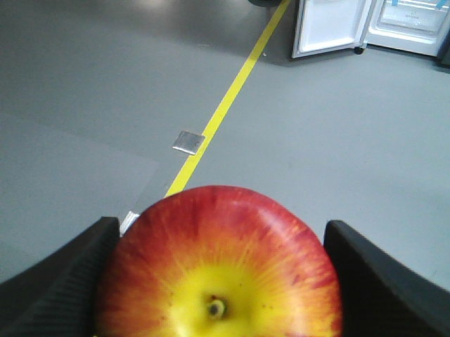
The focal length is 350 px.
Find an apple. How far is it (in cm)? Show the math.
Pixel: (216, 261)
Opposite edges: (108, 261), (330, 261)
Apparent size = 330 - 108 = 222 px
Physical size ≈ 6.5 cm
Distance = focal length · physical size / apparent size = 350 · 6.5 / 222 = 10.2 cm
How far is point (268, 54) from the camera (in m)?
1.869
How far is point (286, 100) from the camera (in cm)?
165.6
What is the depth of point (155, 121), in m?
1.627
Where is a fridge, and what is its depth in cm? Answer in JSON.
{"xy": [415, 26], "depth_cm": 172.1}
